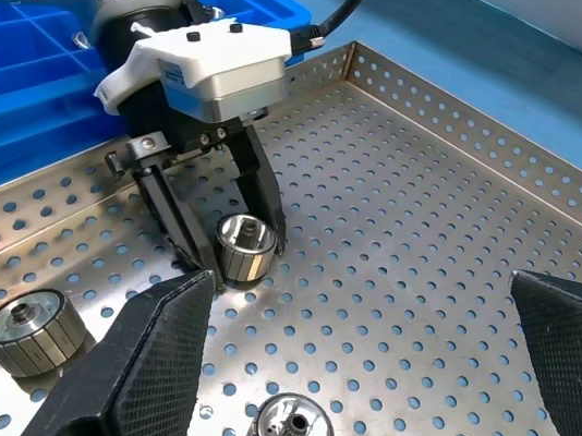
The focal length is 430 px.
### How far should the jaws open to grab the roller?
2.9 cm

